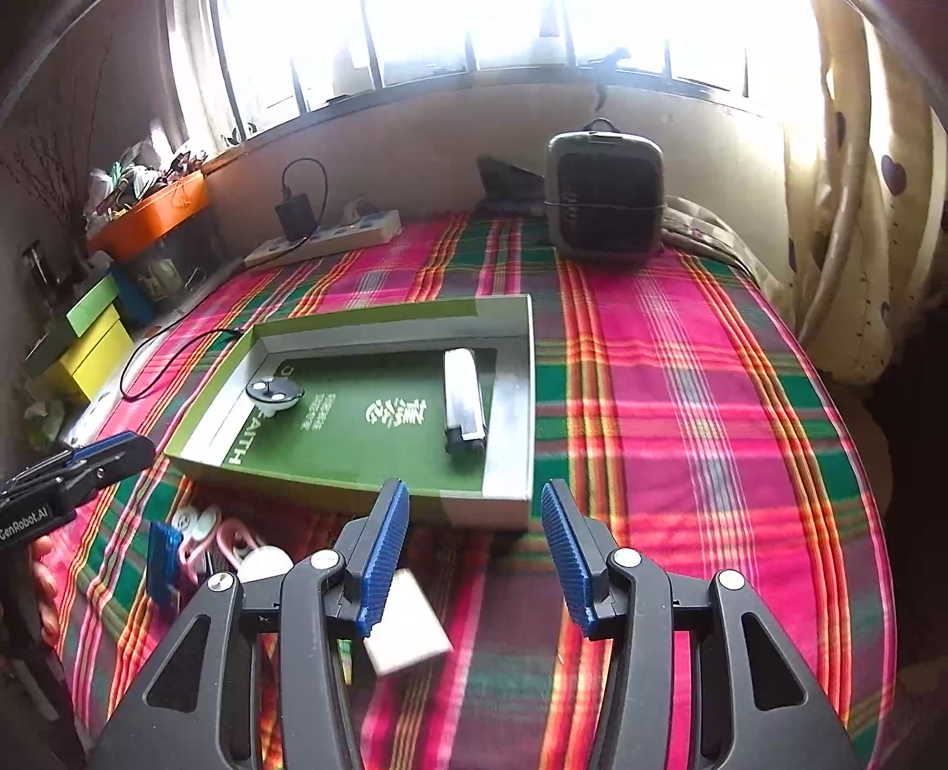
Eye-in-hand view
direction to move the round grey disc to reach the green box located at <509, 415>, left or right: right
Compared with the round grey disc, the silver lighter sits to the right in the photo.
